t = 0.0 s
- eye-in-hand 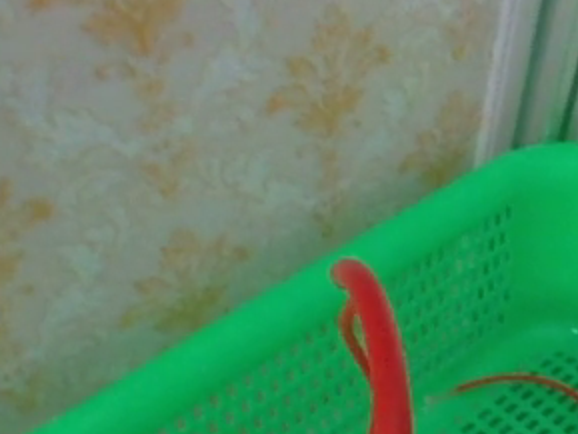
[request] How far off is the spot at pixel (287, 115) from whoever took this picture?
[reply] 29.4 cm
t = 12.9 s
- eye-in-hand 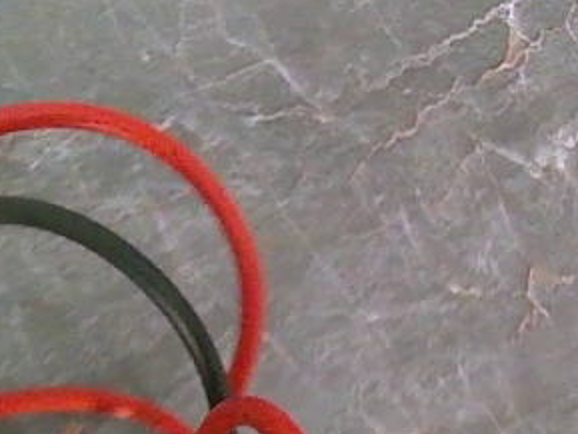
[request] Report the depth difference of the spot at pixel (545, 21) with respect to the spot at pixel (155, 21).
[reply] 2.9 cm
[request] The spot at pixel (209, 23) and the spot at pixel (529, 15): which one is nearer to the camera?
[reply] the spot at pixel (209, 23)
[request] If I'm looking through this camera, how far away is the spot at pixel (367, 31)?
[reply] 15.5 cm
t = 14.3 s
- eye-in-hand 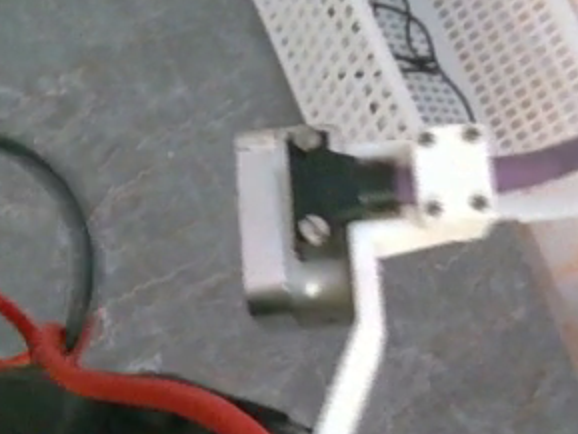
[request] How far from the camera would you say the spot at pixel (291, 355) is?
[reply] 42.4 cm
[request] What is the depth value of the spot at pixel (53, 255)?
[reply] 37.3 cm
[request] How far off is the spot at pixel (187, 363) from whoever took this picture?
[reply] 38.4 cm
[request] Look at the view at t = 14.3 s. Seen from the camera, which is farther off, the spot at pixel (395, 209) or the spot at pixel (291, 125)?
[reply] the spot at pixel (291, 125)
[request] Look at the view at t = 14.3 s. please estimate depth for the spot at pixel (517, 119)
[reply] 62.5 cm
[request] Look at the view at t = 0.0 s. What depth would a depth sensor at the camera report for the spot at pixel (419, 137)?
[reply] 35.6 cm
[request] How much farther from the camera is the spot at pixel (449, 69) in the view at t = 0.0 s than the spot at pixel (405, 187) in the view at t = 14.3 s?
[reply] 19.0 cm
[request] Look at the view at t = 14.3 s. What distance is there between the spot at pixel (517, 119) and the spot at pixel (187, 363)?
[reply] 36.5 cm
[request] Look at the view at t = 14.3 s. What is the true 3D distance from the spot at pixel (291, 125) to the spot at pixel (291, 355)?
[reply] 16.2 cm
